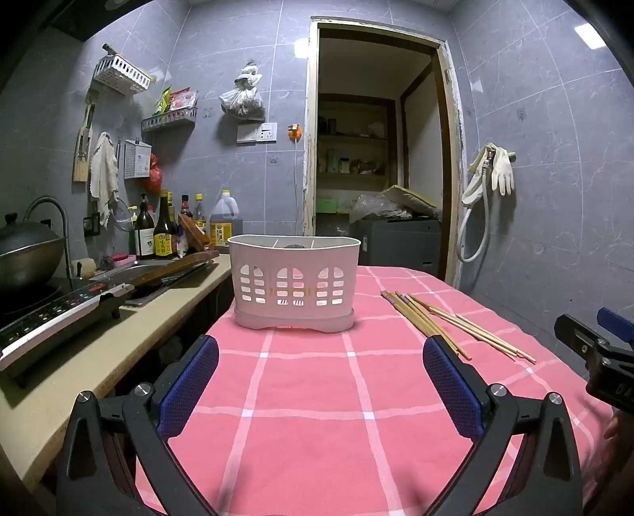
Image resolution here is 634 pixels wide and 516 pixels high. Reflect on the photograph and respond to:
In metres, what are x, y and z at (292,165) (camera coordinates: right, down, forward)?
(-0.106, -0.422, 0.938)

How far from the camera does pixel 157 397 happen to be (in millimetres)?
61

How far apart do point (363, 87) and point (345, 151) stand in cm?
71.3

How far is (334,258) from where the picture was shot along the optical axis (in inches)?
12.51

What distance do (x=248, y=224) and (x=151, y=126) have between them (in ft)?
2.195

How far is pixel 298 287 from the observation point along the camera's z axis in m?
0.325

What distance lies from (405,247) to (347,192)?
3.503 feet

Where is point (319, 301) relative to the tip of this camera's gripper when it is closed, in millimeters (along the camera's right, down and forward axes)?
(2, 12, 205)

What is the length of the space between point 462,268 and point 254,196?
102.8cm

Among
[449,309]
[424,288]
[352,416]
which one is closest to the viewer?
[352,416]

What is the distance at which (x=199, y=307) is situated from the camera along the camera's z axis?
528 mm

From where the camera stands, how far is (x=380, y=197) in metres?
1.510

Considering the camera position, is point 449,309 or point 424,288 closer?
point 449,309

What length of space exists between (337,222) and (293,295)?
198.1cm

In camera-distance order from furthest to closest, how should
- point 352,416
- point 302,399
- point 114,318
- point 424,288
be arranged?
1. point 424,288
2. point 114,318
3. point 302,399
4. point 352,416

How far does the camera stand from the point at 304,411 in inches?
7.41

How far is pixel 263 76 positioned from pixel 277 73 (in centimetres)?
6.2

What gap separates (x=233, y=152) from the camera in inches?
35.67

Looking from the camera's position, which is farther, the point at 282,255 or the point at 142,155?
the point at 142,155

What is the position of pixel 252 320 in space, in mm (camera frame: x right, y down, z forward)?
(-98, 79, 347)

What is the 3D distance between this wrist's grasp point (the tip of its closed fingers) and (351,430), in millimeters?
108

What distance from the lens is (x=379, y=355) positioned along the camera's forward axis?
28.3 cm

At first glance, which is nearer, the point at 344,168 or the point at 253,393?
the point at 253,393

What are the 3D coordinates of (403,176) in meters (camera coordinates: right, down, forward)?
(0.798, -0.858, 2.068)

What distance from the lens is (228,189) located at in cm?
89.1

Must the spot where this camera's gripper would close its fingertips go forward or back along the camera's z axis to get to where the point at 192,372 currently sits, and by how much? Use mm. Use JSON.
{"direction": "back", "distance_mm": 48}

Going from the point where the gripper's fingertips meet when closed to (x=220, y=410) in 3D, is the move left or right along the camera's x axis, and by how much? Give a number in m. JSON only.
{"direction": "left", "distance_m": 0.088}
